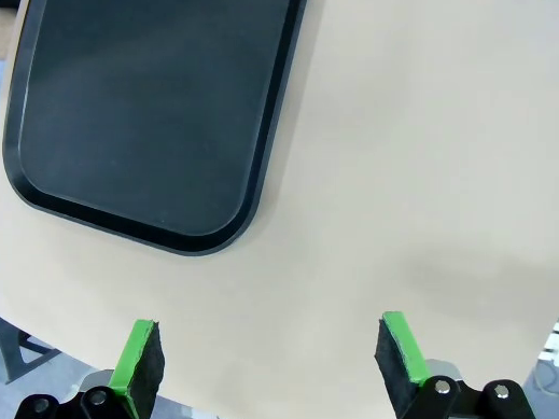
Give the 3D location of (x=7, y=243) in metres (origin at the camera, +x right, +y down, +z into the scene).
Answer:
(-0.297, 0.036, 0.353)

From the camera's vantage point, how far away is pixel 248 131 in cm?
29.7

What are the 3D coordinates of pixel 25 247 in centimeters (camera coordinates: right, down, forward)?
(-26.7, 3.9, 34.9)

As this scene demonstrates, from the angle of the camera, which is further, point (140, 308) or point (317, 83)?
point (140, 308)

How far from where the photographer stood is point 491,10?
256 millimetres

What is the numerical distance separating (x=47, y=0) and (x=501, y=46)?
0.41m

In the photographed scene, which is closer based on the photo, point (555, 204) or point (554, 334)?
point (555, 204)

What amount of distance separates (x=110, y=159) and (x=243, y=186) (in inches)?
4.79

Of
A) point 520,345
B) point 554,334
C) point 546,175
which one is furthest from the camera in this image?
point 554,334

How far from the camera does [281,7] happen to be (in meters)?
0.28

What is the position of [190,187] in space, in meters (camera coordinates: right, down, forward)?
(-0.073, -0.018, 0.311)

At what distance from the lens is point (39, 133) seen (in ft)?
1.05

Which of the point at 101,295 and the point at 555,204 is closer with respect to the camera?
the point at 555,204

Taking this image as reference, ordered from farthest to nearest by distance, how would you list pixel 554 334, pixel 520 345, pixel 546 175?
pixel 554 334 > pixel 520 345 > pixel 546 175

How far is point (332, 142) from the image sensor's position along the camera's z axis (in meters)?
0.29

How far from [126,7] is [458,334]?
408mm

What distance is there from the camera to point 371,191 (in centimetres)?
29.7

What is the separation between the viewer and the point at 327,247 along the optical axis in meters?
0.31

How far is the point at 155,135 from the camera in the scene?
0.31m

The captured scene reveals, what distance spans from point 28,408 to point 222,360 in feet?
0.91

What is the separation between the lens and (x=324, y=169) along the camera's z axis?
0.30m

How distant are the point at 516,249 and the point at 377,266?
0.409 ft

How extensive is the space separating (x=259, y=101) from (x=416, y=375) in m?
0.24
